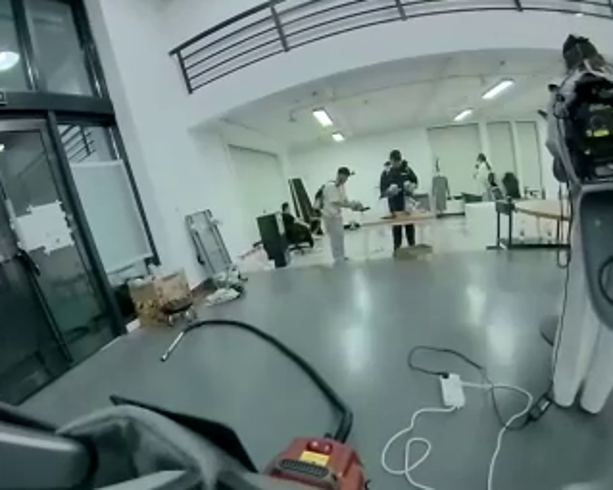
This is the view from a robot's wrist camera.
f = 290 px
Query: Answer this for the image: the spot at pixel (31, 396) closer to the camera than the red vacuum cleaner @ (319, 465)?
Result: No
Query: Roughly how far is the spot at pixel (310, 104) from the red vacuum cleaner @ (319, 465) in the actual scene in meters?
Result: Approx. 5.16 m
Query: i need the depth for the spot at pixel (158, 89)
In meters, please.
Result: Approx. 3.56 m
Query: Quick one: depth of the spot at pixel (310, 104) in meters?
Result: Approx. 4.88 m
Query: Which is closer to where the photo was taken from, the spot at pixel (68, 389) or the spot at pixel (458, 458)?
Result: The spot at pixel (458, 458)
Query: From the camera, how far is the spot at pixel (367, 79) in meters?
Result: Approx. 4.25 m
Query: How far does the spot at pixel (56, 198) lie from the point of view of this shot in meters?
Result: Approx. 2.15 m
Query: Checking: how far is the spot at pixel (68, 389) from the spot at pixel (458, 458) in meters?
Result: Approx. 2.55 m
